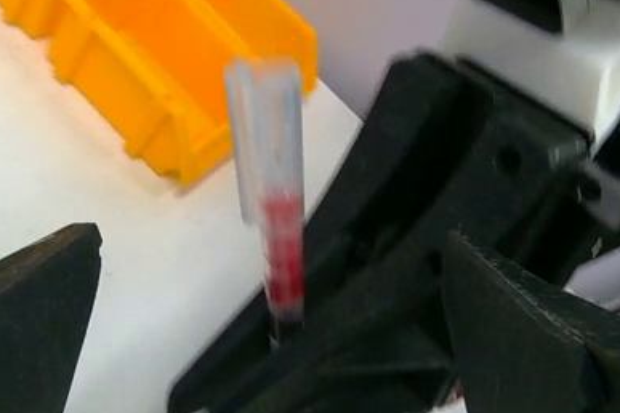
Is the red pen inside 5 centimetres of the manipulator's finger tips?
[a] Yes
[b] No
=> [a] Yes
